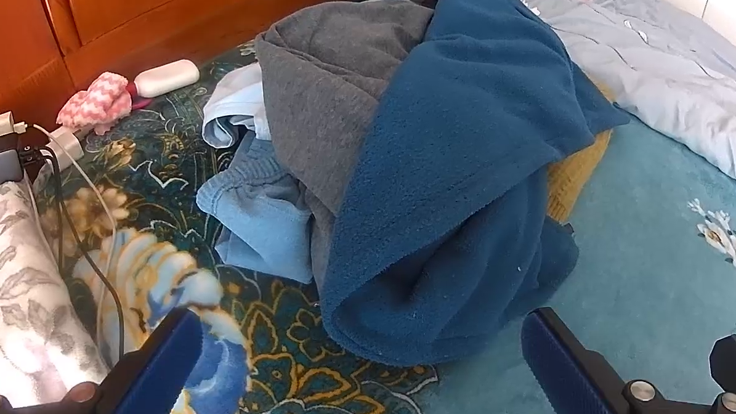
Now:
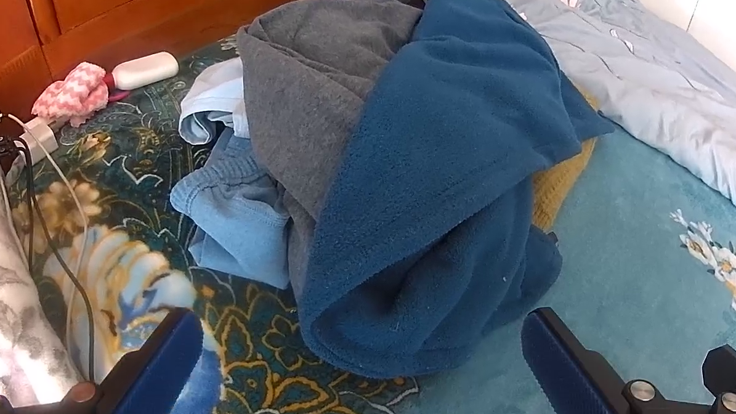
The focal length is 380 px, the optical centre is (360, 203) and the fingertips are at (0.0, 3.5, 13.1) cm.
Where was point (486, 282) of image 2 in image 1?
[502, 272]
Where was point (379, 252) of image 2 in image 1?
[395, 243]
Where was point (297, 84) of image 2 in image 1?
[314, 87]
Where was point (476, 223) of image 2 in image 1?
[489, 214]
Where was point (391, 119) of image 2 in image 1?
[405, 117]
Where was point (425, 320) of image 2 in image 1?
[442, 308]
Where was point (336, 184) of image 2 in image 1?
[354, 180]
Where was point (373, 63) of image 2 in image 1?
[387, 64]
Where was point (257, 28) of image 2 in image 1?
[274, 34]
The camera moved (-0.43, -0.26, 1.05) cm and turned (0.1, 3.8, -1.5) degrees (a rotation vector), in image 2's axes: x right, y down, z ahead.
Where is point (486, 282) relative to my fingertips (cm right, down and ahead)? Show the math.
In image 1: (502, 272)
Lens distortion: too large to triangulate
Estimated depth ≈ 22.0 cm
Right of the camera ≈ 7.7 cm
Down from the camera ≈ 4.9 cm
Offset = (right, down, depth) - fingertips = (7.7, 4.9, 22.0) - (0.0, 3.5, 13.1) = (7.7, 1.4, 8.9) cm
Between the fingers? no
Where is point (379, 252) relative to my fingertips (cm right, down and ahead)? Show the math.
In image 1: (395, 243)
Lens distortion: small
With the camera's turn undone = (395, 243) rotated by (-0.1, -3.8, 1.5) degrees = (369, 244)
Shift in x = 369 - 379 = -10 px
Pixels from centre = 369 - 360 = 9 px
Depth = (focal length * move right - pixels from centre * move ahead) / shift = (380 * (-0.43) - 9 * 1.05) / (-10) = (-163.4 - 9.45) / (-10) = -172.85 / (-10) = 17.3 cm
Right of the camera = (x - centre x) * depth / focal length = (379 - 360) * 17.3 / 380 = 0.9 cm
Down from the camera = (y - centre y) * depth / focal length = (252 - 203) * 17.3 / 380 = 2.2 cm
Offset = (right, down, depth) - fingertips = (0.9, 2.2, 17.3) - (0.0, 3.5, 13.1) = (0.9, -1.3, 4.2) cm
Between the fingers? no
